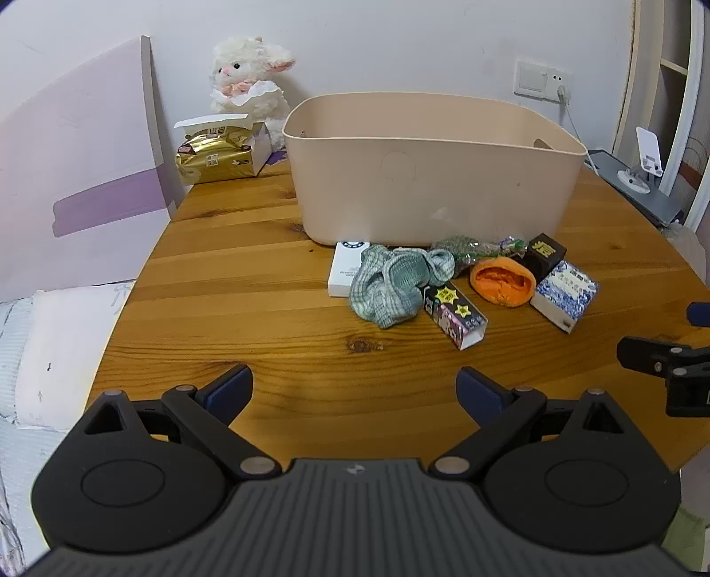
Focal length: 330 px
Is the beige plastic bin @ (437, 177) less than 20 inches away from where the picture was taken?
Answer:
Yep.
How far off is the point at (605, 292) from whoever took this picture (inches)?
Answer:
10.9 inches.
Where along the depth axis is the point at (364, 245), counting from the camera (inches)?
Answer:
12.4 inches.
Along the optical axis, what's the offset from the point at (205, 135) to the point at (598, 99) (inches)?
Answer:
6.1 inches.
Of the point at (582, 99) and the point at (456, 297), which one is farther from the camera?
Answer:
The point at (582, 99).
Find the distance between the point at (348, 190) and the camera. Report lengths in inches.
Answer:
10.9 inches.
How much is the distance from the beige plastic bin @ (437, 177) to the point at (348, 190) (inches)?
Answer:
3.0 inches.
